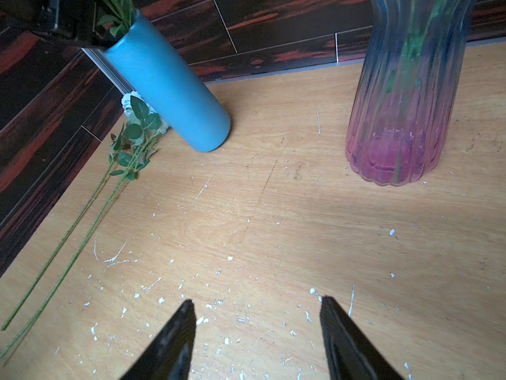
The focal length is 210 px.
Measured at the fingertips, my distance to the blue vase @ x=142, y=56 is 32.8cm.
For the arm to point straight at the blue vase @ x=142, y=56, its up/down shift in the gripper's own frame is 10.9cm up.
